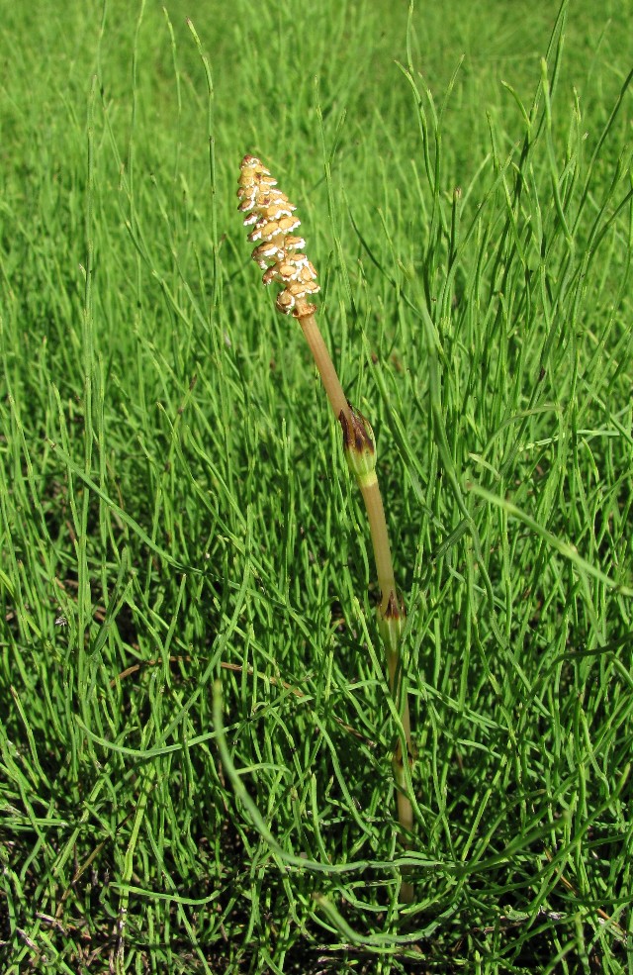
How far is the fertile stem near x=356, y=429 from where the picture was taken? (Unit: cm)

24.3 cm

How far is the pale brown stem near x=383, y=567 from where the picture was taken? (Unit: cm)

25.1 cm

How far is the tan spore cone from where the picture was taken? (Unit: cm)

23.4 cm

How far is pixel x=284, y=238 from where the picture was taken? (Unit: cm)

23.5 cm

